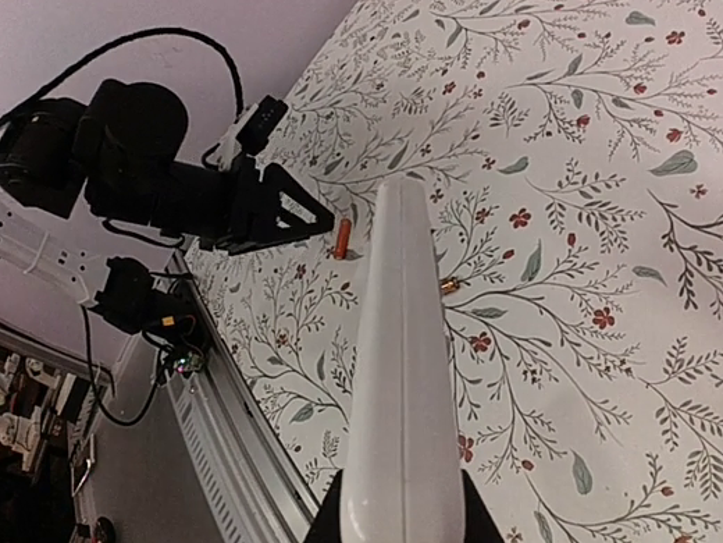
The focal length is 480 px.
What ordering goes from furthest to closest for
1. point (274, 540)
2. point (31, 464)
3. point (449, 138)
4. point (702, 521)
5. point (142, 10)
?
point (31, 464)
point (142, 10)
point (449, 138)
point (274, 540)
point (702, 521)

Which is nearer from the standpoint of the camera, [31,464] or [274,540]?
[274,540]

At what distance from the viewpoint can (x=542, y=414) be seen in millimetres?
265

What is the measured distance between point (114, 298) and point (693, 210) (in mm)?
610

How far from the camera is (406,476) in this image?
60 millimetres

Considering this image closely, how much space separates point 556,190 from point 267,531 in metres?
0.38

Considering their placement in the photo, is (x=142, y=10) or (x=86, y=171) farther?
(x=142, y=10)

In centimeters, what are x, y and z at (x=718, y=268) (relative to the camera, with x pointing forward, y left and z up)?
(21.7, -20.2, -0.1)

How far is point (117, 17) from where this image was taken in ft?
2.04

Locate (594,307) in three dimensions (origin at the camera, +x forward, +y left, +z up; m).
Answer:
(0.268, -0.143, -0.023)

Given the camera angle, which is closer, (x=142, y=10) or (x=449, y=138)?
(x=449, y=138)

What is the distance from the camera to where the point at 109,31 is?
0.62 meters

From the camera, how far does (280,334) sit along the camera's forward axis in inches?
19.25

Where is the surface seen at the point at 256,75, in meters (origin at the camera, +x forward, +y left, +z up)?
(0.778, 0.190, 0.342)

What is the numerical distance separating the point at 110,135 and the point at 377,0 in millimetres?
599

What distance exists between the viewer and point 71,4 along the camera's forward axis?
57.5cm

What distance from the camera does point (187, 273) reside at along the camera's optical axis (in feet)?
2.39

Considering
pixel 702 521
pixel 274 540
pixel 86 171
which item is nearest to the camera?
pixel 702 521

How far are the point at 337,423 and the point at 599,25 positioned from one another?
417mm

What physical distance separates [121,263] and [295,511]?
15.10 inches

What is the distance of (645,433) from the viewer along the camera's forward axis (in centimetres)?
21.6

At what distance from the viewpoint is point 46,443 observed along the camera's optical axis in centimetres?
113.8

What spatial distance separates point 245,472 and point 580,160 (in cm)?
41.5
